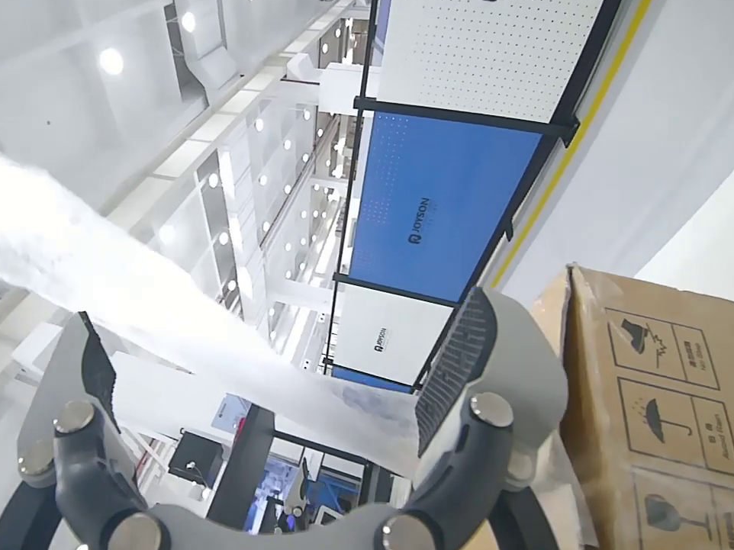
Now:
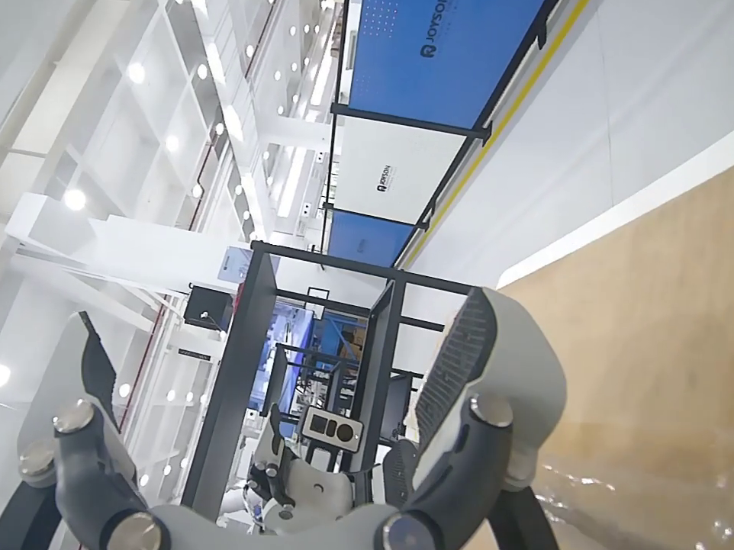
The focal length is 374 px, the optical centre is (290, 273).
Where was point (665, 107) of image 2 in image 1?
hidden
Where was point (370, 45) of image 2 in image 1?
[367, 230]
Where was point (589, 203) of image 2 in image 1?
hidden
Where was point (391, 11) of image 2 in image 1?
[385, 205]
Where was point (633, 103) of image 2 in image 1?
hidden
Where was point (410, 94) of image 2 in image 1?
[403, 270]
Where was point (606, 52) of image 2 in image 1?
[563, 246]
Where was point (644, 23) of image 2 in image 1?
[589, 224]
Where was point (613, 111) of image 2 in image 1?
hidden
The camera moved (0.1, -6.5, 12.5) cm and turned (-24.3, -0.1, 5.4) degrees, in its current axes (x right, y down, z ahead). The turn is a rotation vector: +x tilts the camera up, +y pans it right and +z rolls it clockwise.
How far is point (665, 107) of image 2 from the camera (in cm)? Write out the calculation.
Same point in image 1: hidden, so can't triangulate
Depth by eye ≈ 105.6 cm
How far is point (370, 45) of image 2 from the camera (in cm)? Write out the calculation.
Same point in image 1: (367, 230)
Lens distortion: too large to triangulate
Depth by eye ≈ 204.1 cm
